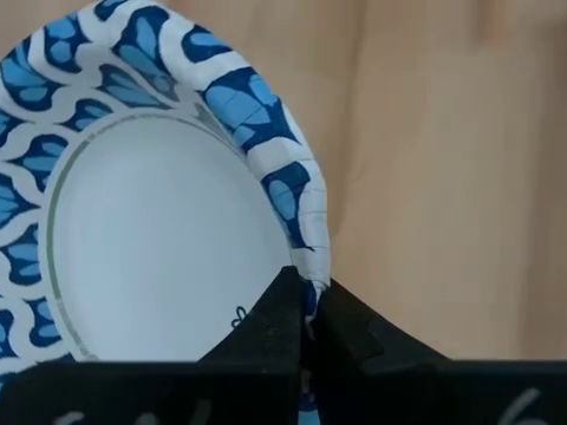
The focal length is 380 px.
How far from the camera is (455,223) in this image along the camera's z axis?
0.762ft

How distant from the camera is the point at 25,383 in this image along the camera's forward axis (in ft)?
0.109

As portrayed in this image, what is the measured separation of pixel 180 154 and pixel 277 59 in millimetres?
141

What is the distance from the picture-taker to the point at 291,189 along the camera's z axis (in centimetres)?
9.1

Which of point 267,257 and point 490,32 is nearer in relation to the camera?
point 267,257

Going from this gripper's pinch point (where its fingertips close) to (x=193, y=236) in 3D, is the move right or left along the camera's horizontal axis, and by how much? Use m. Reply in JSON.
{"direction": "left", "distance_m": 0.040}

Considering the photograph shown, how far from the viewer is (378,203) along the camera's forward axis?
0.772 ft

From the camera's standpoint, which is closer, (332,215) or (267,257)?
(267,257)

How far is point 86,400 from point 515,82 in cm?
28.3

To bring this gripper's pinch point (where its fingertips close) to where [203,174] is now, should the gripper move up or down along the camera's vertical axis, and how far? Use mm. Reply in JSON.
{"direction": "up", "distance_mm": 33}

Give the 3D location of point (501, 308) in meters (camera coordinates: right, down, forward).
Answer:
(0.126, 0.056, 0.225)

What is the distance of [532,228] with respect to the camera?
0.231 meters

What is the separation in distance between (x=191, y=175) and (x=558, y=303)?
0.724 ft

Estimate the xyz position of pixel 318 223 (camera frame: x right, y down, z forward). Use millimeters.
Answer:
(8, 3, 92)

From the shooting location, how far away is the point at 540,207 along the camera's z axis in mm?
232

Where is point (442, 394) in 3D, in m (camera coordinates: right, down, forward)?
(0.016, 0.018, 0.038)

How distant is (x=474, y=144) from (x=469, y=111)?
2.1 cm

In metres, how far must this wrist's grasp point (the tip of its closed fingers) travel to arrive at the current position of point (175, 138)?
0.070

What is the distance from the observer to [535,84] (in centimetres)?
24.2

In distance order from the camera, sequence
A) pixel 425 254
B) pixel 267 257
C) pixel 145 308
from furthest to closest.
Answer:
pixel 425 254, pixel 145 308, pixel 267 257

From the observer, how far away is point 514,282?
0.227 metres

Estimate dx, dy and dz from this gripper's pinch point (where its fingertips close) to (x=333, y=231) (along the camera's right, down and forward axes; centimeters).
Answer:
(2.4, -0.8, 12.4)

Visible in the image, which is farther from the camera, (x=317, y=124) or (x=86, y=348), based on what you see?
(x=317, y=124)

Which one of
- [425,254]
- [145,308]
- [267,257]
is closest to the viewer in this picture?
[267,257]

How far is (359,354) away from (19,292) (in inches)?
5.77

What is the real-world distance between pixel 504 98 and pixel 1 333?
291 millimetres

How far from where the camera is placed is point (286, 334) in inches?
2.61
